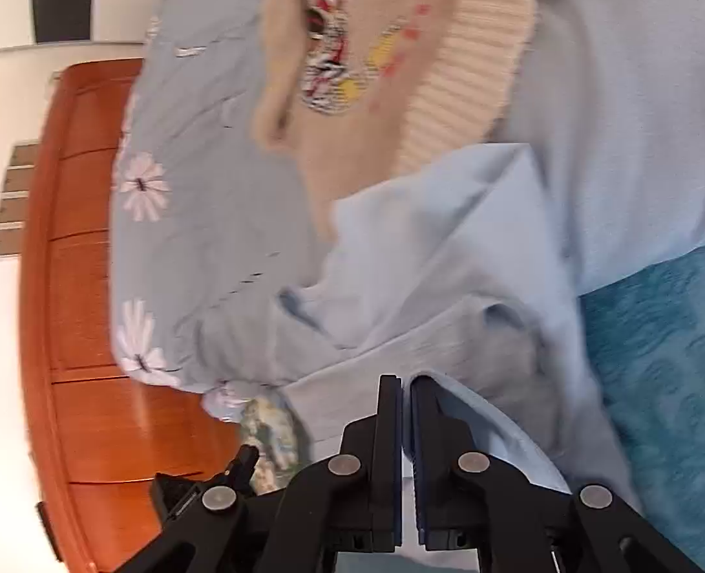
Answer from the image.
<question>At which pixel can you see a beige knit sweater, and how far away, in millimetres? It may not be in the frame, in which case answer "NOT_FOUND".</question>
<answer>(400,1), 196 mm</answer>
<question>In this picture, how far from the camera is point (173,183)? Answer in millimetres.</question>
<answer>Looks like 699 mm.</answer>
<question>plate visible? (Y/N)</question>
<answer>N</answer>
